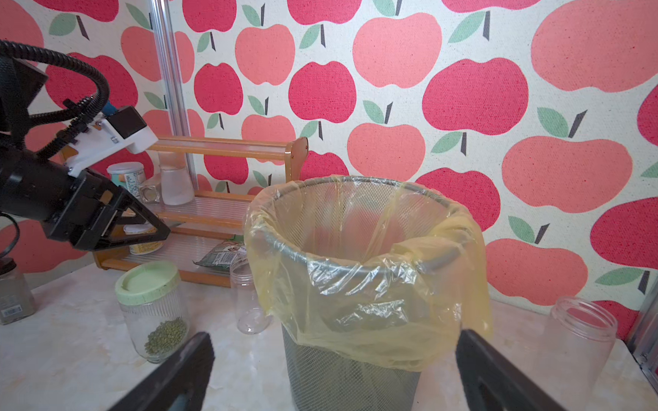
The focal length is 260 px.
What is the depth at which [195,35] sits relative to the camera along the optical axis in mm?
743

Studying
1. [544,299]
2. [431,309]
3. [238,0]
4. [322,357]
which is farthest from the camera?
[238,0]

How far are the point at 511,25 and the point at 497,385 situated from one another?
0.599m

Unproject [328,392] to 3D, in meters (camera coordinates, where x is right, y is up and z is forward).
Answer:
(0.000, -0.200, 0.294)

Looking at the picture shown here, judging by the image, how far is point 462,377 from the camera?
94 millimetres

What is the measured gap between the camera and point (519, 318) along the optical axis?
516mm

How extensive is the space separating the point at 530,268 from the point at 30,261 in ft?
3.695

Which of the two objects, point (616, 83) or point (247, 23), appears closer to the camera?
point (616, 83)

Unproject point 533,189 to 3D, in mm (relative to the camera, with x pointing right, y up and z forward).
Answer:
(416, 31, 513)

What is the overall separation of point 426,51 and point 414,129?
0.147 metres

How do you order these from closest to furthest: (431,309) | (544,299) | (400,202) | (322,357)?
(431,309)
(322,357)
(400,202)
(544,299)

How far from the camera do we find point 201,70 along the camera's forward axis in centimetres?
76.7

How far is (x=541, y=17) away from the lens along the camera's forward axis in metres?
0.441

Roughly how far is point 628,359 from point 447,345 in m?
0.492

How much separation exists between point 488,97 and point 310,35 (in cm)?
42.0

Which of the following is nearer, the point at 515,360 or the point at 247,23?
the point at 515,360

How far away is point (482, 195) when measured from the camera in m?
0.556

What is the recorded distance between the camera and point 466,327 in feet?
0.694

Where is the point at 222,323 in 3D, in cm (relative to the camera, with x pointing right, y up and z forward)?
(-20.2, -21.0, 48.8)

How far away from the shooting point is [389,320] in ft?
0.628

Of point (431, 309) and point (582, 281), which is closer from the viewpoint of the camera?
point (431, 309)

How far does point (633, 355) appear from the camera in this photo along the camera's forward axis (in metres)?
0.478

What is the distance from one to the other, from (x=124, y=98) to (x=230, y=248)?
503mm
